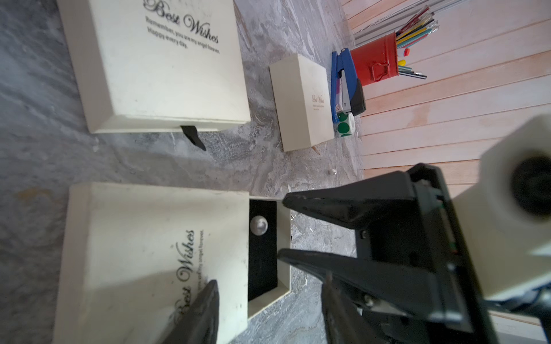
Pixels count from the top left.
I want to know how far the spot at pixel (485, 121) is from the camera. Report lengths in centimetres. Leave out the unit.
54.6
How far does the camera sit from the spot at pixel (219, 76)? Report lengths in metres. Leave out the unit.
0.110
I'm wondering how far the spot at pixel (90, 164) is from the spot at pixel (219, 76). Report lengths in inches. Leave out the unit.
3.0
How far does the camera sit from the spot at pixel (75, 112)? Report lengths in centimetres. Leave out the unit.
8.6
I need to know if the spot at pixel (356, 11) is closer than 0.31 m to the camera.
No.
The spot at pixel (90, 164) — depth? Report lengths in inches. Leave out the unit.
3.5
